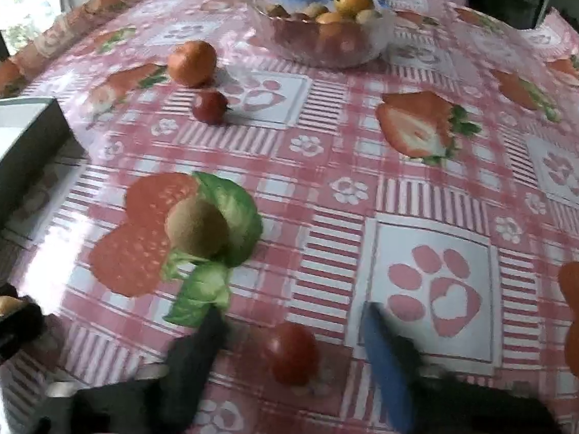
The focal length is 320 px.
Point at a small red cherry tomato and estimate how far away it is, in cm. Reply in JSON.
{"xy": [292, 359], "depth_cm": 10.4}
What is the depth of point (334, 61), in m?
0.227
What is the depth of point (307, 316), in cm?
12.9
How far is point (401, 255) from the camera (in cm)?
14.4
